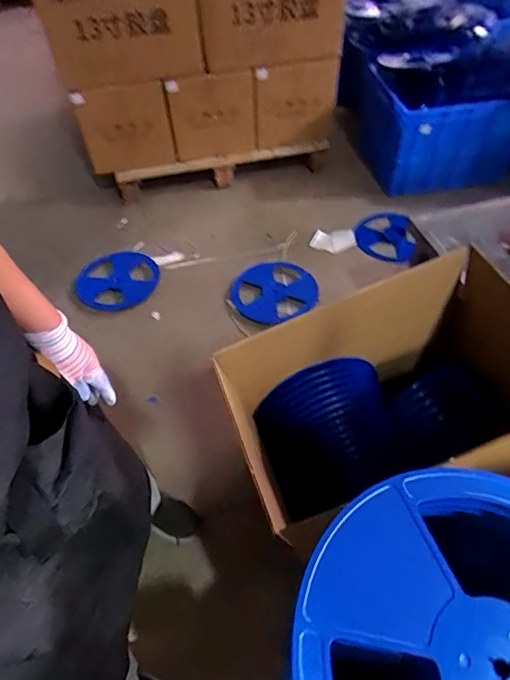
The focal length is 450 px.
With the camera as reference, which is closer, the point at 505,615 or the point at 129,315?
the point at 505,615

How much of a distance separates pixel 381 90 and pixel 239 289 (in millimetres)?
1157

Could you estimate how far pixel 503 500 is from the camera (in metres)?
0.444

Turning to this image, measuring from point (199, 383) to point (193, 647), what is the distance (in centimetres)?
69.6

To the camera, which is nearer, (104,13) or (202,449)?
(202,449)

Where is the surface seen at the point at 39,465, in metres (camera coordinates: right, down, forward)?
(-0.197, 0.115, 0.416)

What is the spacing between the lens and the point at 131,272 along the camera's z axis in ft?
5.729

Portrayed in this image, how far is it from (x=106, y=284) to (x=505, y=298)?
1.388 m

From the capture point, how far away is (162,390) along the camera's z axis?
1.445 m

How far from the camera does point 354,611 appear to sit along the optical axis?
385 mm

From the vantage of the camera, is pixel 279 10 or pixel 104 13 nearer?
pixel 104 13

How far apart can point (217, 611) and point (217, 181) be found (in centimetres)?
169.0

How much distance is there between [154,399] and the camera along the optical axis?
56.64 inches

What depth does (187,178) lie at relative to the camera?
207.8 cm

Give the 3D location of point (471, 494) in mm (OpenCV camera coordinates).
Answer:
(215, 153, 451)

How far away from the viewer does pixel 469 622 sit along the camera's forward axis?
0.381 metres

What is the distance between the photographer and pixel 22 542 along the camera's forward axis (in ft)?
1.346

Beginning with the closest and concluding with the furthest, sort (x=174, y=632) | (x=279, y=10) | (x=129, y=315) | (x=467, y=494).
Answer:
(x=467, y=494), (x=174, y=632), (x=129, y=315), (x=279, y=10)

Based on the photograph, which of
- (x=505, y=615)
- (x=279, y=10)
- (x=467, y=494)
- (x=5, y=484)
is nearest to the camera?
(x=5, y=484)

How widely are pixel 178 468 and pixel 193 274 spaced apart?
82.6 cm

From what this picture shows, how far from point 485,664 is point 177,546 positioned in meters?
0.904

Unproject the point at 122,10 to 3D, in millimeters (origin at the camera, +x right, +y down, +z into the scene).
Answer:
(-471, -1171, 1604)

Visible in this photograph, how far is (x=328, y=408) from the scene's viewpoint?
1.027 m
